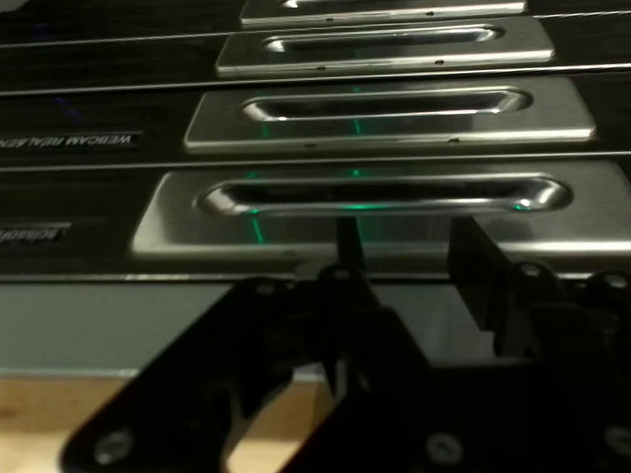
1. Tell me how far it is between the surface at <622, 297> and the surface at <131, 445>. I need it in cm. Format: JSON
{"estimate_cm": 11}
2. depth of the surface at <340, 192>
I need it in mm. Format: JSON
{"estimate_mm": 196}
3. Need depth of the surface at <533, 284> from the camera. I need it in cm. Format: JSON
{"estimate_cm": 11}
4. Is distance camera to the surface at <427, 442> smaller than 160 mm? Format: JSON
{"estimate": true}
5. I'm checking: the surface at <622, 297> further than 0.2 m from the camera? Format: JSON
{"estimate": false}
